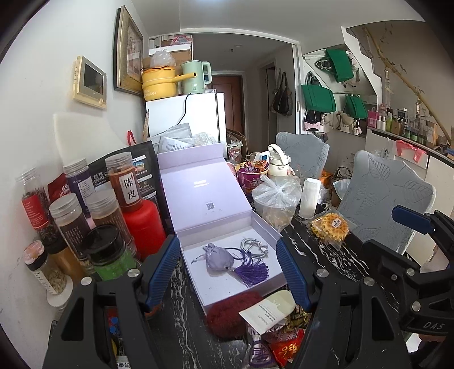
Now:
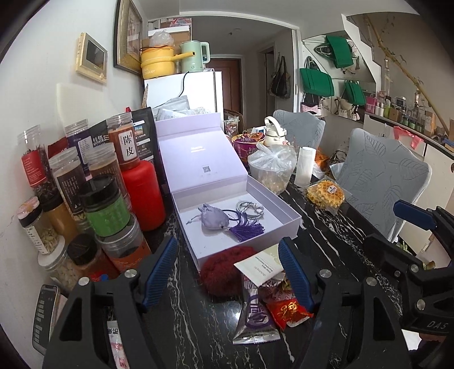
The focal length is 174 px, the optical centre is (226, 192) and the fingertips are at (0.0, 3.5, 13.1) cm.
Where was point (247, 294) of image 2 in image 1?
[251, 338]
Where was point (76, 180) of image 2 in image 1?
[79, 230]
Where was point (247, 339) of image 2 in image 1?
out of view
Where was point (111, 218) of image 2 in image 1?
[118, 271]
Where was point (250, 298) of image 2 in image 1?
[254, 343]
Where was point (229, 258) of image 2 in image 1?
[234, 306]
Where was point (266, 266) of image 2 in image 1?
[269, 315]
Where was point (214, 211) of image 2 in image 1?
[219, 252]
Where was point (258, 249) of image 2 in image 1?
[262, 295]
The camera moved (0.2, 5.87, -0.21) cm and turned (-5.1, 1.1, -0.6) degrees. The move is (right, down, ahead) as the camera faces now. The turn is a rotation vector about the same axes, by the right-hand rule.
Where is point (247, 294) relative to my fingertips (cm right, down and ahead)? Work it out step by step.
Match in image 1: (251, 338)
Lens distortion: too large to triangulate
Estimated depth ≈ 20.7 cm
Right of the camera ≈ 2.9 cm
Down from the camera ≈ 13.9 cm
From the fingertips = (right, down, depth) - fingertips = (2.9, 13.9, 20.7) - (0.0, 3.5, 13.1) = (2.9, 10.4, 7.6) cm
If I closed now, would that point be between the fingertips? no
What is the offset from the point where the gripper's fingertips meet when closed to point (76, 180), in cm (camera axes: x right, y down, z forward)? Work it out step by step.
Match in image 1: (79, 230)
Lens distortion: too large to triangulate
Estimated depth ≈ 20.0 cm
Right of the camera ≈ -23.8 cm
Down from the camera ≈ -1.8 cm
From the fingertips = (right, down, depth) - fingertips = (-23.8, -1.8, 20.0) - (0.0, 3.5, 13.1) = (-23.8, -5.3, 6.9) cm
If I closed now, would that point be between the fingertips? no
